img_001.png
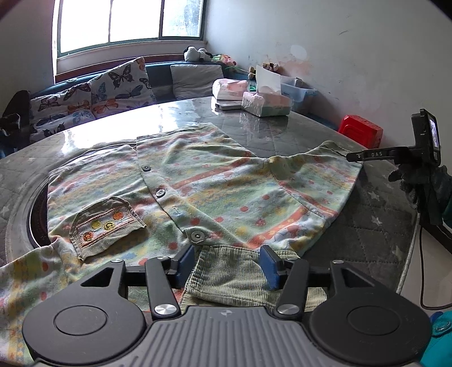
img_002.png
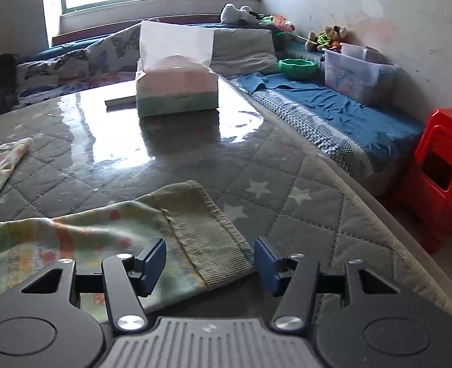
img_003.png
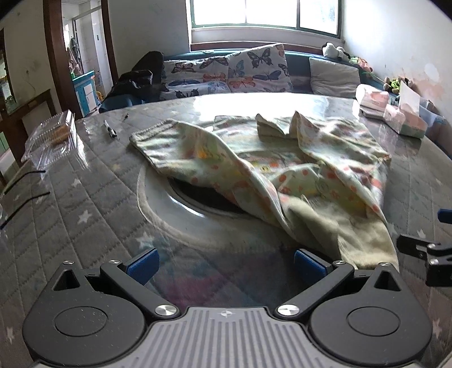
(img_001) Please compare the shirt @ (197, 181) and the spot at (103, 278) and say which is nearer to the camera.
spot at (103, 278)

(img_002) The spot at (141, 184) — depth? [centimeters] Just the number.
24.5

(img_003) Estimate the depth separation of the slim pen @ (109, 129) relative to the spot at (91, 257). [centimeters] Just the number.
22.2

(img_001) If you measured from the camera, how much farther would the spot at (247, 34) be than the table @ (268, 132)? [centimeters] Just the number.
149.2

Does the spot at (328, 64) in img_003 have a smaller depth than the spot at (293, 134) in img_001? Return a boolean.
false

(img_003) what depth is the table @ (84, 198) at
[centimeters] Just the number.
25.7

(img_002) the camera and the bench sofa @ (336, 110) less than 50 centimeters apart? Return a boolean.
false

